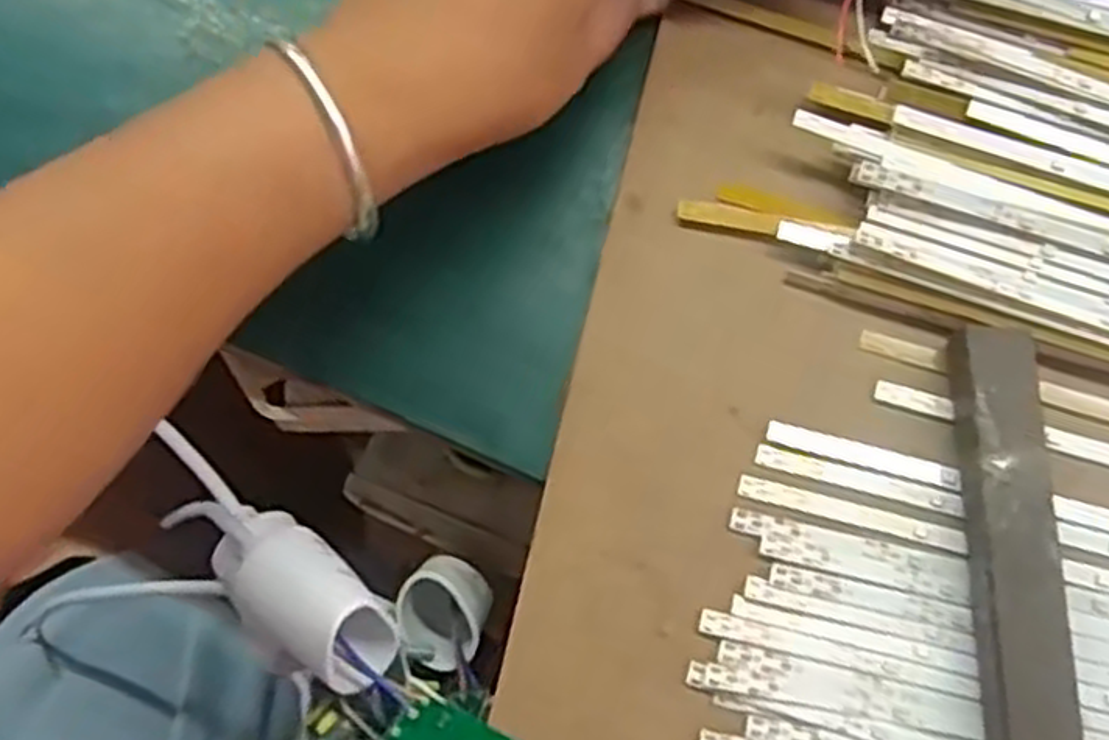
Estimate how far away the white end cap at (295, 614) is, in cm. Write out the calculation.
Opposite edges: (231, 530), (379, 677)
True size ≈ 5.8 cm
Size in the image = √((379 - 231)² + (677 - 530)²) = 209 px
Focal length ≈ 1010 px
Distance = focal length · true size / size in the image = 1010 · 5.8 / 209 = 28.0 cm
